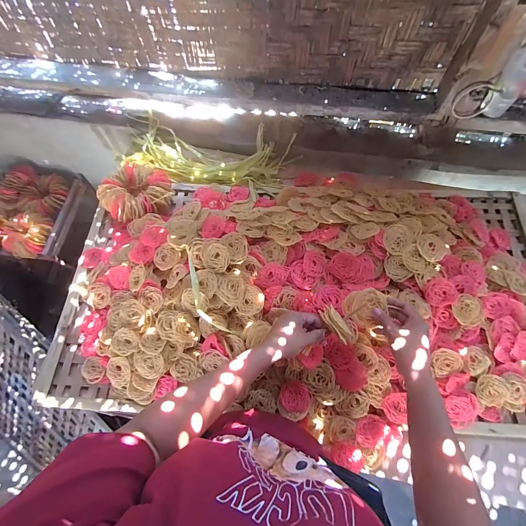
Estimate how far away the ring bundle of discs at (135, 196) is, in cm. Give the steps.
Edges: (96, 193), (174, 193)
True span ≈ 21.7 cm
Span in pixels = 174 - 96 = 78 px
Focal length ≈ 300 px
Depth = focal length × true span / span in pixels = 300 × 21.7 / 78 = 83.5 cm
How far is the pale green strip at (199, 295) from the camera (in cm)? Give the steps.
Edges: (184, 245), (239, 337)
True span ≈ 23.4 cm
Span in pixels = √((239 - 184)² + (337 - 245)²) = 107 px
Depth = focal length × true span / span in pixels = 300 × 23.4 / 107 = 65.6 cm
